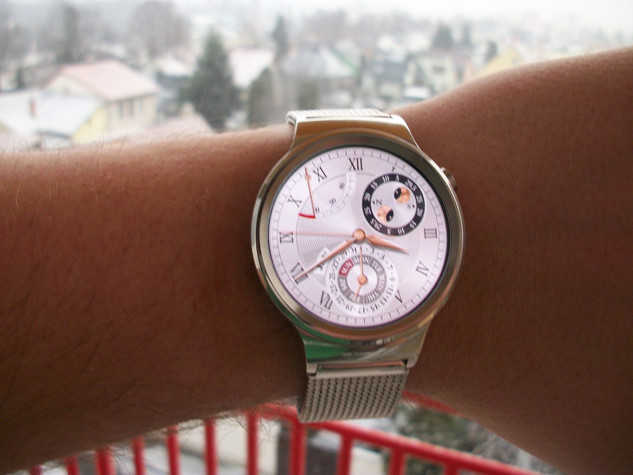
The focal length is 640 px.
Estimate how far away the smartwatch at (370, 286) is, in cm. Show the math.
Endpoints: (356, 110), (356, 419)
Actual size ≈ 7.2 cm
Apparent size = 419 − 110 = 309 px
Depth = focal length × actual size / apparent size = 640 × 7.2 / 309 = 14.9 cm
